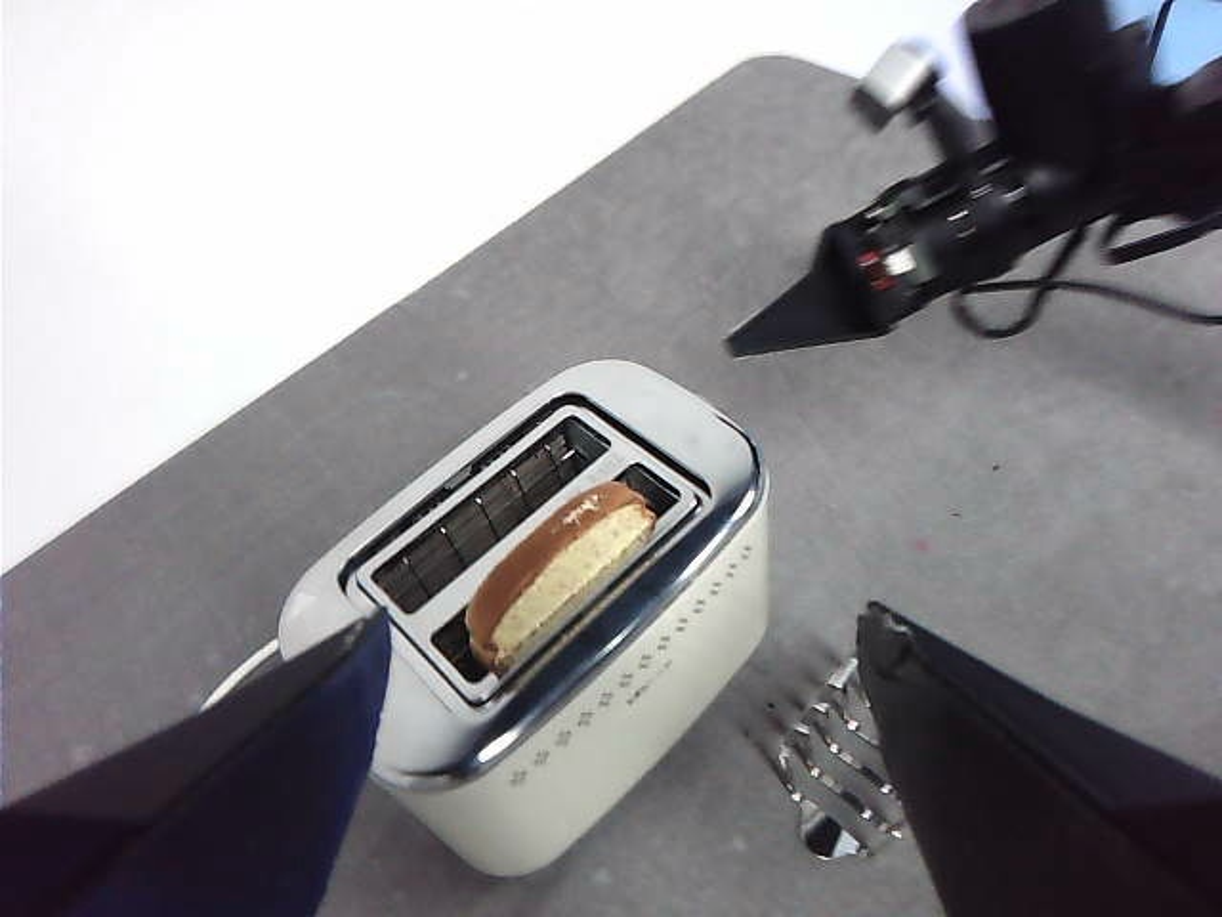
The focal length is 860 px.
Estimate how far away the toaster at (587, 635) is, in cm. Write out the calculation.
Physical span ≈ 21.7 cm
Opposite edges: (430, 469), (682, 735)
Span in pixels = √((682 − 430)² + (735 − 469)²) = 366 px
Distance = focal length × physical span ÷ span in pixels = 860 × 21.7 ÷ 366 = 51.0 cm
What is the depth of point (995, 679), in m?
0.10
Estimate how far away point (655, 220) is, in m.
0.87
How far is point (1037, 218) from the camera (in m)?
0.40
